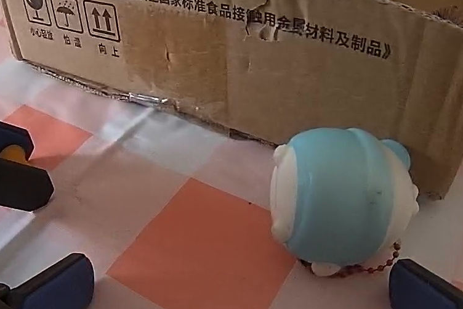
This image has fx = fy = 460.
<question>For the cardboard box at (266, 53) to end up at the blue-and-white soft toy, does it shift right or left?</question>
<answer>Right.</answer>
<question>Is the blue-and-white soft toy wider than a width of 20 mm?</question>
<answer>Yes.</answer>
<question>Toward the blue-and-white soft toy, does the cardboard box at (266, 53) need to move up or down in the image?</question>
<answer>Down.</answer>
